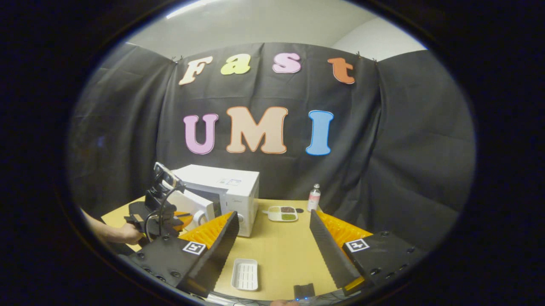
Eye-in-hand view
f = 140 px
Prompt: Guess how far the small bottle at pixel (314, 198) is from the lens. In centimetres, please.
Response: 68.3 cm

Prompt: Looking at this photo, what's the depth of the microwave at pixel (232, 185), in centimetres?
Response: 49.6 cm

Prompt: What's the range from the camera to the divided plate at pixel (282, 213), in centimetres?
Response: 66.8 cm

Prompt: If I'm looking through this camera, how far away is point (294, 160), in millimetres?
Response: 819 mm

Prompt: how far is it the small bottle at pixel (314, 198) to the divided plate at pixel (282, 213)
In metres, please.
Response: 0.197 m

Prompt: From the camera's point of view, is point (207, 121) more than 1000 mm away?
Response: no

